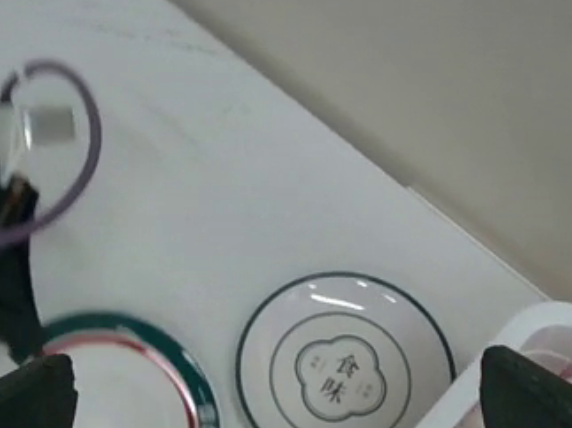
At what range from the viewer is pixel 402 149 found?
2.218ft

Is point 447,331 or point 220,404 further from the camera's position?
point 447,331

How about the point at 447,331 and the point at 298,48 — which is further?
the point at 298,48

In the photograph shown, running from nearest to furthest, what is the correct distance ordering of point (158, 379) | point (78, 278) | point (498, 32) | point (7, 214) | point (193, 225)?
point (7, 214) → point (498, 32) → point (158, 379) → point (78, 278) → point (193, 225)

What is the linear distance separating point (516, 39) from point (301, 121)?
0.852 ft

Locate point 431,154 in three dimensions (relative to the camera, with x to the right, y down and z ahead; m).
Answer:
(0.134, -0.054, 0.651)

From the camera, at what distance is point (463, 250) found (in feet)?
2.136

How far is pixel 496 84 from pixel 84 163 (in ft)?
1.235

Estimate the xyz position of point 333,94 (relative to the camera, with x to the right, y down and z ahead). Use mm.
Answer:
(48, -117, 705)

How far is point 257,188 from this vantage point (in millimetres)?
669

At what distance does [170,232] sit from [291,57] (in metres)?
0.223

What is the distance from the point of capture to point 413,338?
58.5 centimetres

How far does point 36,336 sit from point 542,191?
0.412m

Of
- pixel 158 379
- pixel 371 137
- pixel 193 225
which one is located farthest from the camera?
pixel 371 137

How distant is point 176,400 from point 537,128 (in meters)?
0.353

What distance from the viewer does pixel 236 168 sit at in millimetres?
679

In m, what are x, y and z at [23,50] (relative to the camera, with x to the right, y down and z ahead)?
(-0.271, -0.168, 0.744)

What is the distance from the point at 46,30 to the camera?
762 mm

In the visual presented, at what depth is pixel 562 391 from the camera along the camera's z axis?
0.110 m

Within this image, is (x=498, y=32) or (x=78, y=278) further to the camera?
(x=78, y=278)

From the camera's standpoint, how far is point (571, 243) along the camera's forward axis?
588mm

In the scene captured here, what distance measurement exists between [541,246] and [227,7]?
1.309 feet

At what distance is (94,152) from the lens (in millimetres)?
673
